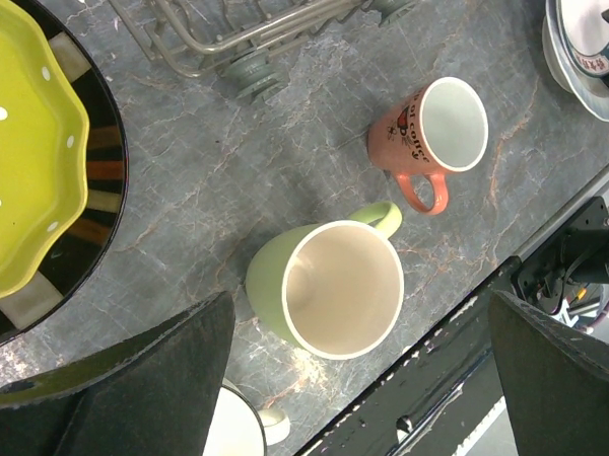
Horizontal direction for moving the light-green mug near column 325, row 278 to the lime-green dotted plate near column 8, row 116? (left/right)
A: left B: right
A

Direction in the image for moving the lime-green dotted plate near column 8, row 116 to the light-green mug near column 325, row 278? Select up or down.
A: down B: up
A

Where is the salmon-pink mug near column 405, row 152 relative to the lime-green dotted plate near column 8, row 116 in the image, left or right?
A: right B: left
A

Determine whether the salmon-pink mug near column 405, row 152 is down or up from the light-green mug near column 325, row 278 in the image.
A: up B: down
A

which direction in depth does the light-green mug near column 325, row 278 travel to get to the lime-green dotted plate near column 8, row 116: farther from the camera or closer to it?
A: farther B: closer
B

